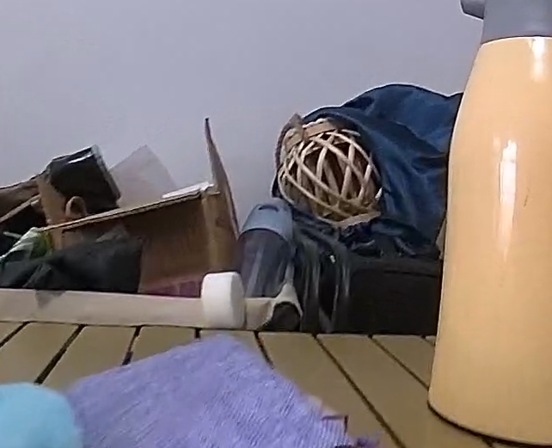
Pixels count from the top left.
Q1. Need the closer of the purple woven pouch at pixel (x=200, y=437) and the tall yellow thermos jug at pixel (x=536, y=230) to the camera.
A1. purple woven pouch

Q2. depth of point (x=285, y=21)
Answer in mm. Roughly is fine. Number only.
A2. 1249

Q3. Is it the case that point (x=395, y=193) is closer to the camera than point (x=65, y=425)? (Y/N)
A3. N

